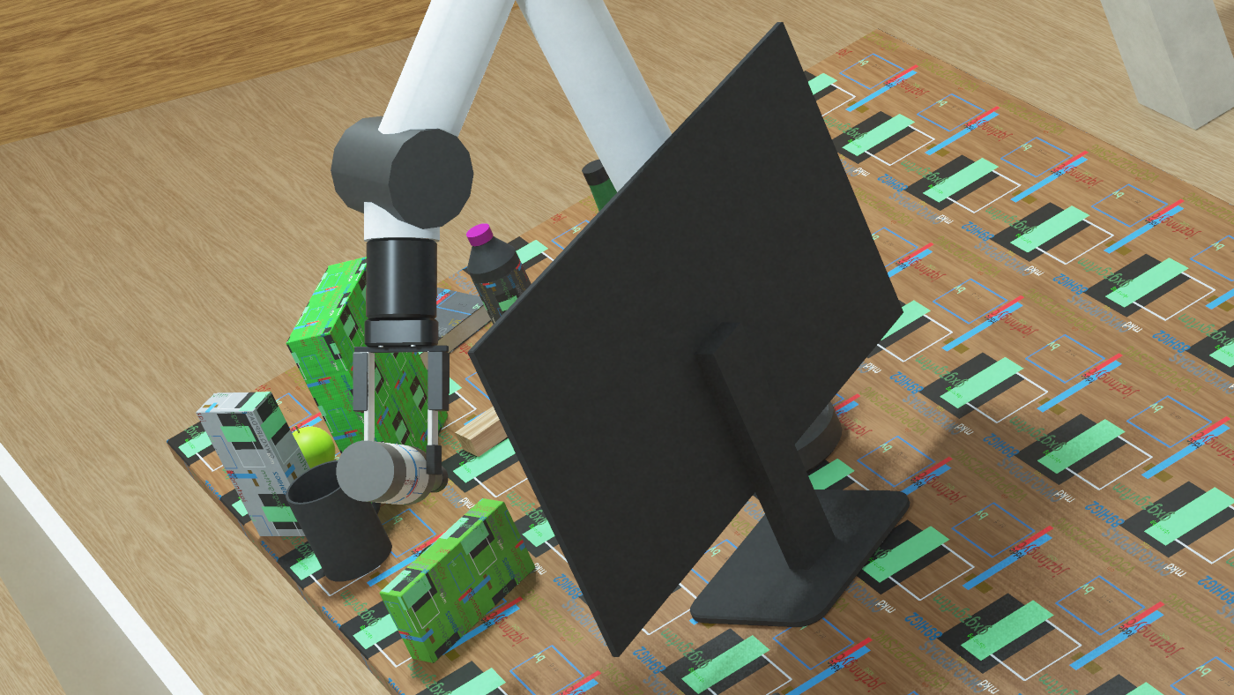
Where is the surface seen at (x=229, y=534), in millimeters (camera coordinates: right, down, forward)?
(-662, 319, 6774)

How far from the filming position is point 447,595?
165.78 inches

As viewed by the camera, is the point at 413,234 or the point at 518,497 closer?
the point at 413,234

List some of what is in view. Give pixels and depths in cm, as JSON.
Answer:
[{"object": "box", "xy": [457, 580], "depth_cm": 422.0}]

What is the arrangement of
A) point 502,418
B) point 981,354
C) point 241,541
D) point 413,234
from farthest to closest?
point 241,541
point 981,354
point 413,234
point 502,418

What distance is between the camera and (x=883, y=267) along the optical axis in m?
4.20

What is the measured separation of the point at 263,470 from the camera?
14.862 ft

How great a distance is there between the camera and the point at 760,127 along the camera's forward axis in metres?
4.04

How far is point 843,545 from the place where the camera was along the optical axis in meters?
4.07

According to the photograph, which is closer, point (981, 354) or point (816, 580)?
point (816, 580)

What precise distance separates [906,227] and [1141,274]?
39.6 centimetres

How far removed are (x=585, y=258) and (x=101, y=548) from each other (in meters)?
3.24

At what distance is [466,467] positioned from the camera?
4.55 meters

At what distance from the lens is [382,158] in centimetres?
397.2

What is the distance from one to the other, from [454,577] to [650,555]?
38.2cm

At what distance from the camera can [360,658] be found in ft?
14.15

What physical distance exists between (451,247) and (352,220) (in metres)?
0.36

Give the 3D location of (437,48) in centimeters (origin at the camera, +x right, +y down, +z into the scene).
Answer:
(-18.0, -29.9, 396.9)
